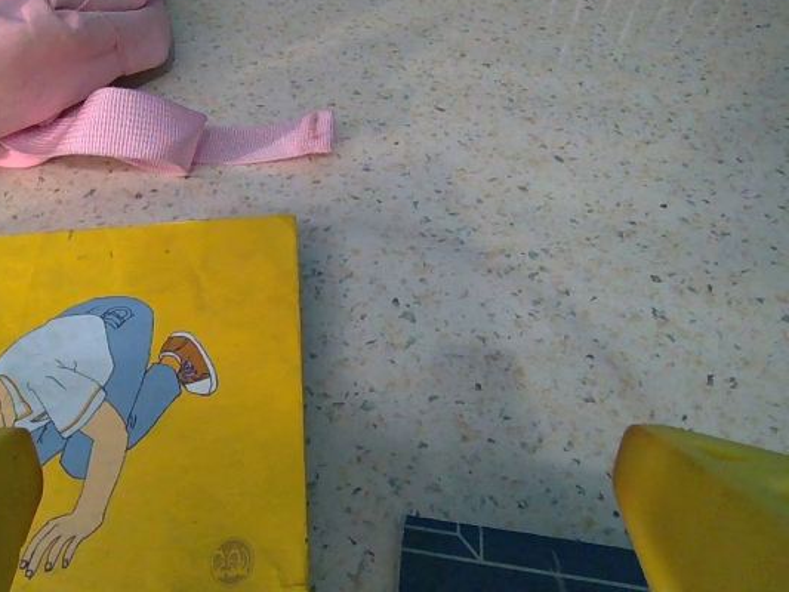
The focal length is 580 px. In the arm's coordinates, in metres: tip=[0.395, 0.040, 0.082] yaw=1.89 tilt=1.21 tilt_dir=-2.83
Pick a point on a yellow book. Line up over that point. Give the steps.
Yellow book: at (110, 372)
Where the gripper would land: (323, 571)
Offset right in the image ~ -0.061 m
Offset up in the image ~ 0.048 m
Image right, in the arm's axes = (cos(yaw), sin(yaw)) = (cos(1.89), sin(1.89)) = (-0.314, 0.949)
Image up, in the arm's axes = (-sin(yaw), cos(yaw)) = (-0.949, -0.314)
Move = offset right * image right + offset up * image up = -0.061 * (-0.314, 0.949) + 0.048 * (-0.949, -0.314) = (-0.026, -0.073) m
Target = tip + move = (0.395, 0.040) + (-0.026, -0.073) = (0.369, -0.033) m
Distance to move = sqrt((-0.026)**2 + (-0.073)**2) = 0.077 m
Lined up before the move (within 0.02 m)? 0.077 >= 0.02, so no
